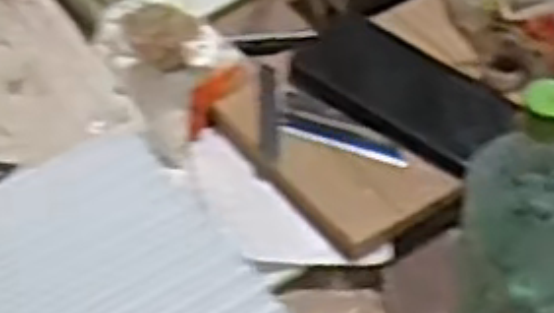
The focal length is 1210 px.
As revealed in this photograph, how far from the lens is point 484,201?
0.672 m

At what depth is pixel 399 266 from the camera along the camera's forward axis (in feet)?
2.727

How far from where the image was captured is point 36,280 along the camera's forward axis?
0.684 m

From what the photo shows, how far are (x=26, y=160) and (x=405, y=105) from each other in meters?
0.283

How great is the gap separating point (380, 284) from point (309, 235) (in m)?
0.057

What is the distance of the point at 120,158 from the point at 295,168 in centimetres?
14.7

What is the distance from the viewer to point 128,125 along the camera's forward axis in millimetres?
767

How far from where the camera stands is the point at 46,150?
750 mm

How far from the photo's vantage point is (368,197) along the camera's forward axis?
2.690ft

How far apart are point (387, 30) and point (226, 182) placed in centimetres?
19.4

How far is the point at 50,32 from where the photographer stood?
0.823 m

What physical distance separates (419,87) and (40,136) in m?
0.289

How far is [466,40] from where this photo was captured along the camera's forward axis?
0.932m

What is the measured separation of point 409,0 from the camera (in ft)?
3.182

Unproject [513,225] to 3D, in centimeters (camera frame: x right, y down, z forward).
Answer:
(12.9, 3.8, 66.0)

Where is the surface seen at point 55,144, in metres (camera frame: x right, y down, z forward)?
(-0.135, -0.007, 0.751)

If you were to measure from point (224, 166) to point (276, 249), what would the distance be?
80mm

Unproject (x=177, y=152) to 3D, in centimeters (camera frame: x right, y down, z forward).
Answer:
(-7.0, -0.3, 86.1)
